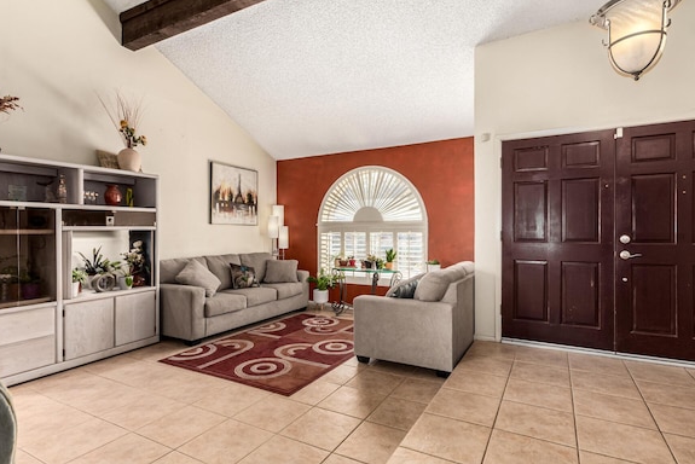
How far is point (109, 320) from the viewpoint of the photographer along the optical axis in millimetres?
3850

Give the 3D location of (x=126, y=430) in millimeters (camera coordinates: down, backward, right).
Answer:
(1262, -2417, -1399)

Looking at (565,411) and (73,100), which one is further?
(73,100)

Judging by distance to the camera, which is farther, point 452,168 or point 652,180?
point 452,168

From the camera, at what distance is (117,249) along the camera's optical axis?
4.46 metres

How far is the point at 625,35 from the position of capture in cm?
253

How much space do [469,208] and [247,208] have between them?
360 centimetres

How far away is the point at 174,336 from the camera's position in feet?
14.1

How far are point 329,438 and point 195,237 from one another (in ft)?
13.2

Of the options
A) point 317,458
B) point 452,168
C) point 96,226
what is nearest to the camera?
point 317,458

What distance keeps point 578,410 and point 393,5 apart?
3696mm

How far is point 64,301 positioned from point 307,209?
3.95 meters

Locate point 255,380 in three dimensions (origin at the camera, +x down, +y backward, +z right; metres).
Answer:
(1.26, -3.21, -0.78)

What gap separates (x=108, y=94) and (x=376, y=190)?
12.4 feet

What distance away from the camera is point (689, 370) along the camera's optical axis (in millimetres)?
2977

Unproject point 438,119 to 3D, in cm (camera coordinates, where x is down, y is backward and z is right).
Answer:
(-157, -529, 127)

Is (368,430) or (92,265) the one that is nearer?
(368,430)

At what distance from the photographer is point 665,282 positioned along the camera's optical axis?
313 centimetres

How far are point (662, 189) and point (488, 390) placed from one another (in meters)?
2.28

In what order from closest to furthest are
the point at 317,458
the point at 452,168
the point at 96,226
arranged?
the point at 317,458, the point at 96,226, the point at 452,168

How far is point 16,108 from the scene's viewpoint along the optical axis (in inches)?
145

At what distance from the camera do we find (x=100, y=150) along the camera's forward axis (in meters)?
4.40

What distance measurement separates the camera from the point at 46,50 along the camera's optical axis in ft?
12.8
